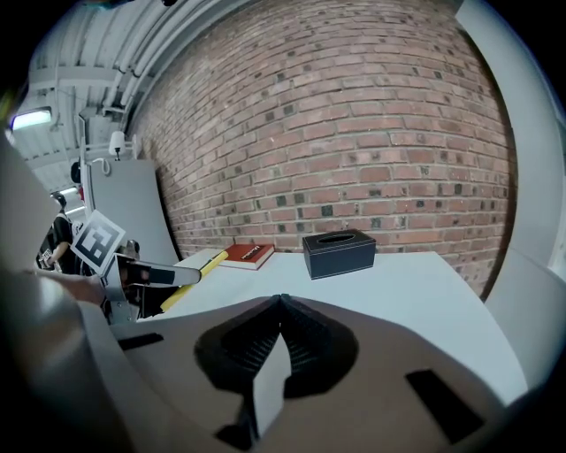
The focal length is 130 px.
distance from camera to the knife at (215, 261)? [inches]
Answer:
8.4 inches
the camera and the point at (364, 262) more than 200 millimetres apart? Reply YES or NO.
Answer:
YES
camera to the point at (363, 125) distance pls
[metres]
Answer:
0.339 metres
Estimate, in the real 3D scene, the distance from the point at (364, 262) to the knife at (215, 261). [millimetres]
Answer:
387 millimetres
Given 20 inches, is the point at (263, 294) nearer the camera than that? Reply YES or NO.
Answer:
YES
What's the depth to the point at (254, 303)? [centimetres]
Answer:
9.5 centimetres
